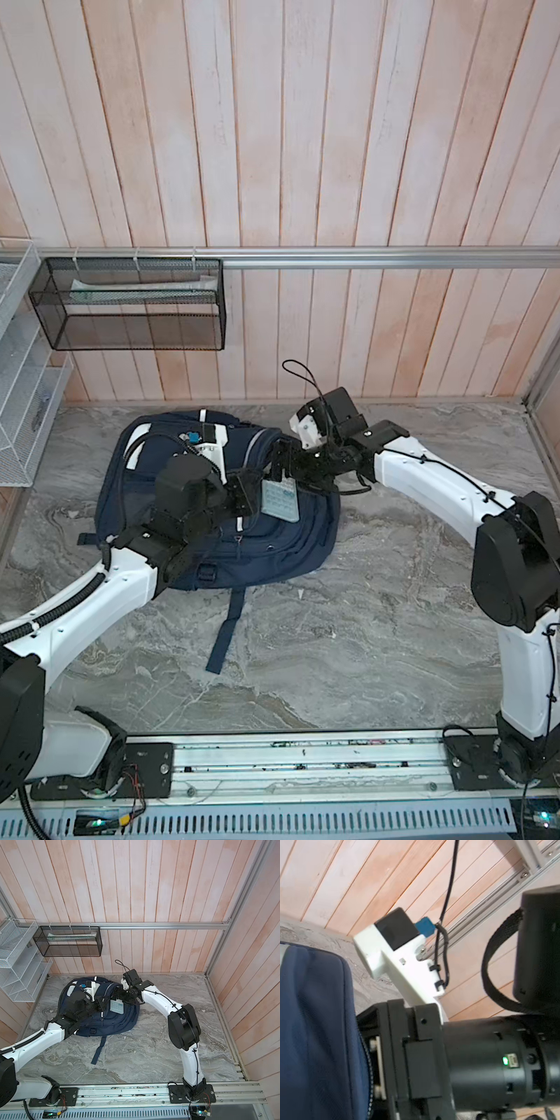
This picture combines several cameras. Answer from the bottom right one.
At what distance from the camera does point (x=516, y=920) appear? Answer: 0.16m.
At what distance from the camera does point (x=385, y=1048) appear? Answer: 0.12m.
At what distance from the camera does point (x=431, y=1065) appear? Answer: 0.12m.
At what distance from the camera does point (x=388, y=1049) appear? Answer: 0.12m.
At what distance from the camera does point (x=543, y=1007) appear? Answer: 0.15m.
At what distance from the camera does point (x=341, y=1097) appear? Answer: 0.08m.
